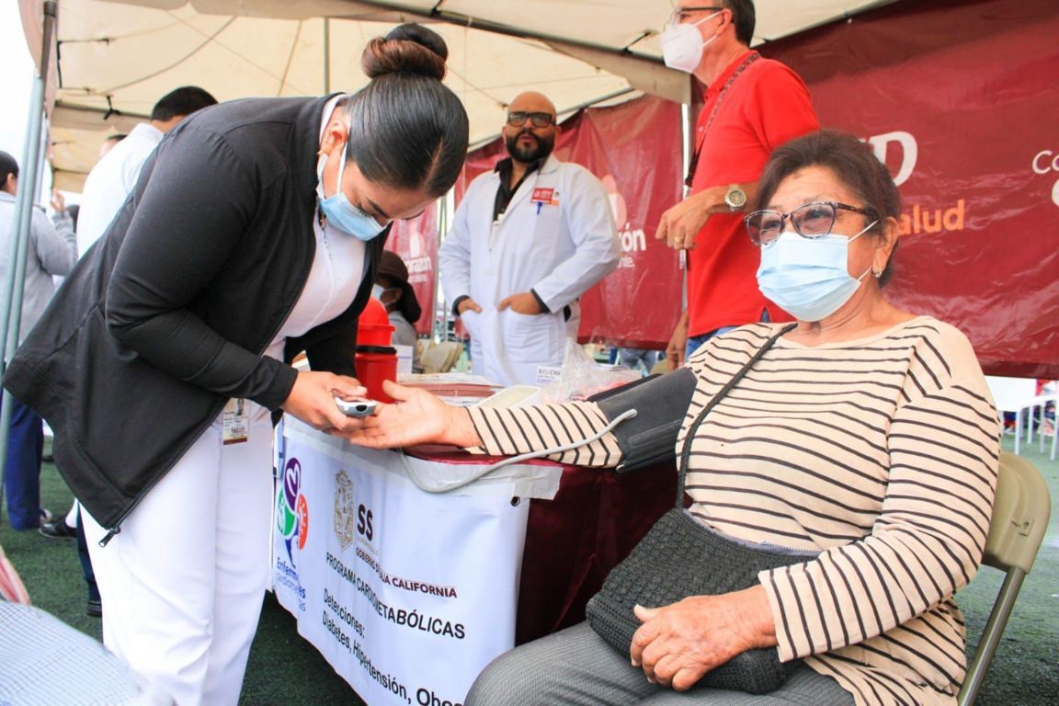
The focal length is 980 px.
Q1. distance from camera to the eyeglasses with dark frames at (800, 221), in millimetres?
A1. About 1065 mm.

Q2. distance from camera to the red sharps container, in millimetres?
A2. About 1341 mm.

Q3. distance from camera to the blood pressure cuff, in millimetres?
A3. About 1134 mm.

Q4. distance from camera to the blue surgical face mask at (808, 274), in millimetres?
A4. About 1048 mm.

